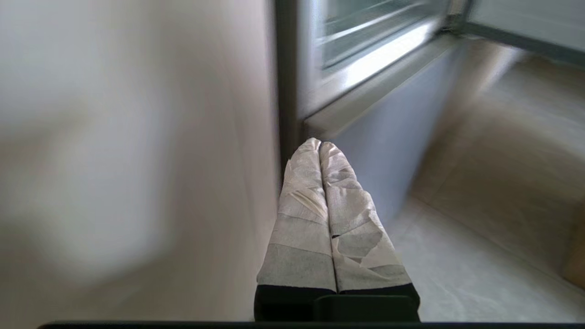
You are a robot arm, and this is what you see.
distance camera to the point at x=67, y=22: 22.5 cm
the point at x=60, y=34 distance from viewpoint: 22.6 cm
the point at x=423, y=236 range from camera: 124.7 cm
far object the point at x=237, y=13 vs the point at x=417, y=209: the point at x=417, y=209
point-to-point distance the point at x=237, y=13–the point at x=67, y=22: 15.7 cm
the point at x=570, y=208 distance to camera: 136.1 cm
camera-to-point at x=110, y=181 distance: 31.8 cm
range the point at x=417, y=209 to the point at x=423, y=236: 14.3 cm
